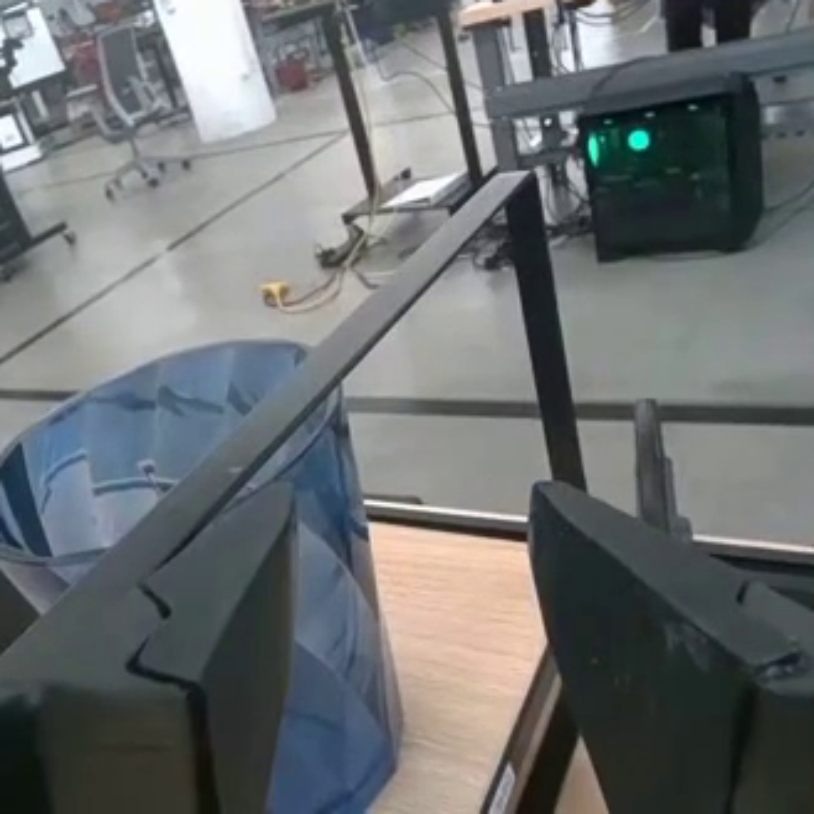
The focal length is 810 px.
<question>Looking at the gripper, is the translucent blue cup off to its left or its right?</question>
<answer>left</answer>
<question>Along the approach direction, how far is the translucent blue cup past the fingertips?</question>
<answer>9.7 cm</answer>
